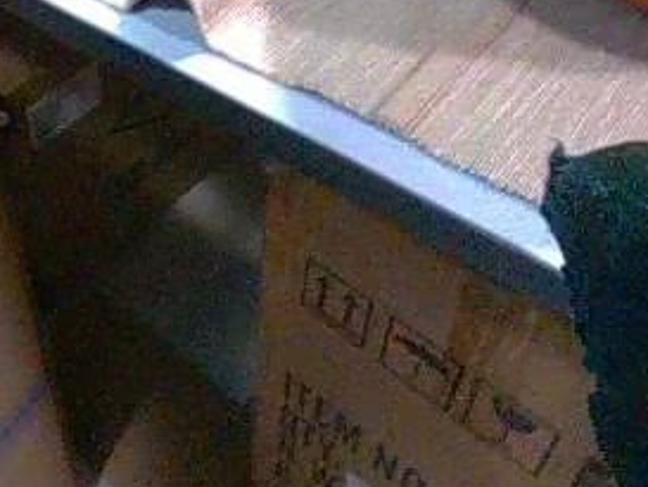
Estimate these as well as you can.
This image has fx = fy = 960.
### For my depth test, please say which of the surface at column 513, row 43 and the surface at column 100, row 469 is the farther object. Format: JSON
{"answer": "surface at column 100, row 469"}

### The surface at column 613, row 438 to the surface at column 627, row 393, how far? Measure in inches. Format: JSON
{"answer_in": 0.2}

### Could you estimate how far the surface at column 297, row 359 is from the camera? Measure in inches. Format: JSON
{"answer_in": 25.0}

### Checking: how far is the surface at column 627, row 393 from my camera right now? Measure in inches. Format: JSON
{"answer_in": 3.8}

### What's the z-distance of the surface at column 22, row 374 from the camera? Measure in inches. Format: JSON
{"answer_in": 25.8}

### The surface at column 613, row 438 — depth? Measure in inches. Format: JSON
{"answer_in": 3.9}

